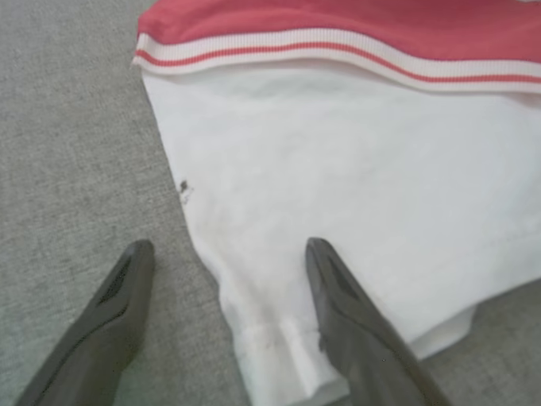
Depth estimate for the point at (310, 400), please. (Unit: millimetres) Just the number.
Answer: 82
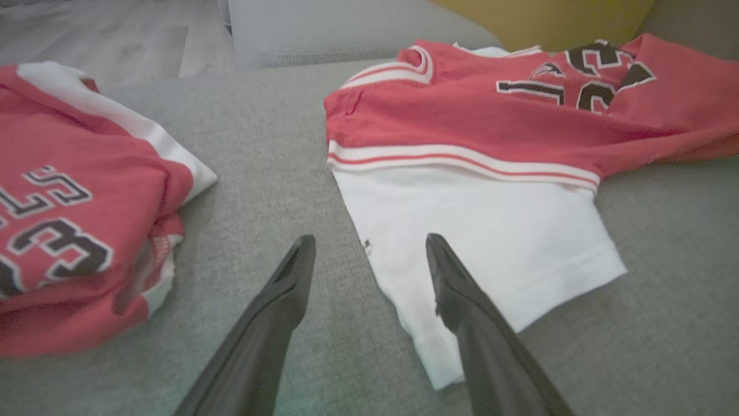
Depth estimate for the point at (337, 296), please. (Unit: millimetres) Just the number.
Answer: 118
